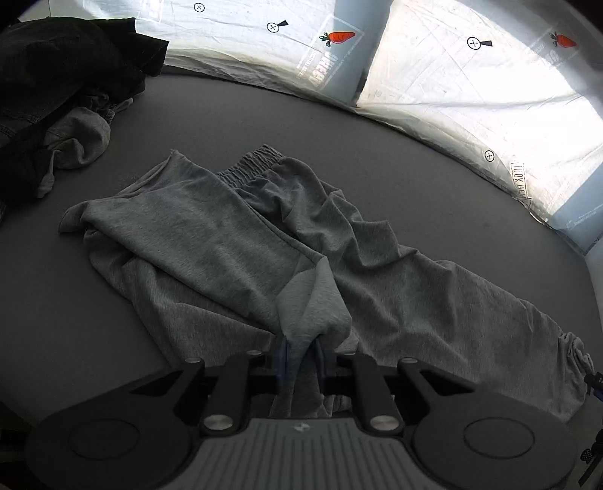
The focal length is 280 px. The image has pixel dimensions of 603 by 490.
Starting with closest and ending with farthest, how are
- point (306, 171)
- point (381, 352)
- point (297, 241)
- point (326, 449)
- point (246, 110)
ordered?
point (326, 449)
point (381, 352)
point (297, 241)
point (306, 171)
point (246, 110)

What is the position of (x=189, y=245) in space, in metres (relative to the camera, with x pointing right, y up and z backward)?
(-0.127, 0.028, -0.299)

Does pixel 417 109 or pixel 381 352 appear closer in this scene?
pixel 381 352

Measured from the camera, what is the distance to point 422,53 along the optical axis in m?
0.391

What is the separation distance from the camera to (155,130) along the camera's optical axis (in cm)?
41.1

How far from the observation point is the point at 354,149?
0.475 metres

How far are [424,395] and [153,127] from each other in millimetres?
550

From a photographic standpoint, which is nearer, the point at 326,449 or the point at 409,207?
the point at 326,449

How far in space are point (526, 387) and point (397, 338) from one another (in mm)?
287

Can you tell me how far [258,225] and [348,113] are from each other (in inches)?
15.75

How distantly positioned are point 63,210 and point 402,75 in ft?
2.169

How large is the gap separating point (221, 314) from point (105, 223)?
0.602 feet

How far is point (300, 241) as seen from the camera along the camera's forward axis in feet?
1.097

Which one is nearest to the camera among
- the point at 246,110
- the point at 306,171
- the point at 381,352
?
the point at 381,352

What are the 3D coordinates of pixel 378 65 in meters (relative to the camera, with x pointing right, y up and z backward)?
(0.159, 0.423, -0.447)

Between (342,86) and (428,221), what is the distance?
360 millimetres

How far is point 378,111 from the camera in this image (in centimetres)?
54.2

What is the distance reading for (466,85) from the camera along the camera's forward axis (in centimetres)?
41.3

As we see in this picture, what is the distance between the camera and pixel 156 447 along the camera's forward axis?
0.047 meters

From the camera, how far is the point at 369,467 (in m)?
0.045

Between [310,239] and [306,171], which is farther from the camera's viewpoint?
[306,171]

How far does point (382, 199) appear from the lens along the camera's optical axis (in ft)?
1.362

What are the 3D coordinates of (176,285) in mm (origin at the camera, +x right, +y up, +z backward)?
(-133, -15, -278)
